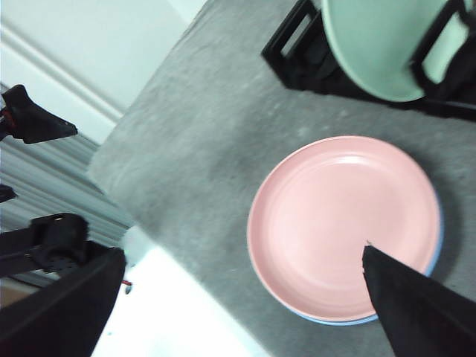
<question>How far does the pink plate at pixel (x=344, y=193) sit to either side of the jaws (m)?</question>
<answer>0.116 to the right</answer>
<question>Along the tool's pointing axis, how far past the tip is the pink plate (m)? Digits only.</question>
<answer>0.250</answer>
